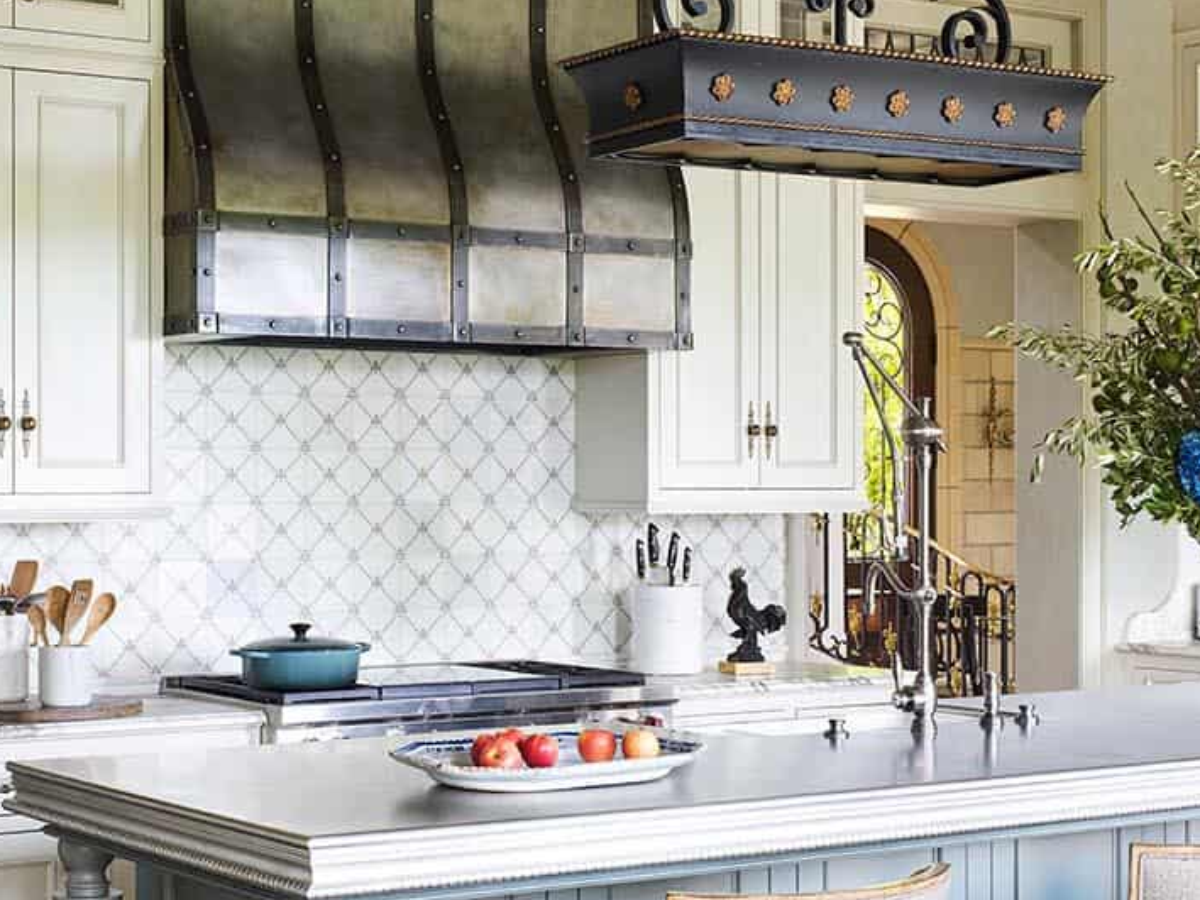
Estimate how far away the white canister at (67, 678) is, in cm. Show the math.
Opposite edges: (67, 645), (67, 711)
Real size ≈ 15.9 cm
Apparent size = 711 − 645 = 66 px
Focal length ≈ 2390 px
Distance = focal length × real size ÷ apparent size = 2390 × 15.9 ÷ 66 = 575.8 cm
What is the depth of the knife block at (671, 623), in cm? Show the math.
Opposite edges: (666, 583), (666, 678)
Real size ≈ 27.1 cm
Apparent size = 678 − 583 = 95 px
Distance = focal length × real size ÷ apparent size = 2390 × 27.1 ÷ 95 = 681.8 cm
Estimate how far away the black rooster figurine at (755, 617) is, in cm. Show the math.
Opposite edges: (739, 566), (739, 667)
Real size ≈ 29.6 cm
Apparent size = 667 − 566 = 101 px
Distance = focal length × real size ÷ apparent size = 2390 × 29.6 ÷ 101 = 700.4 cm
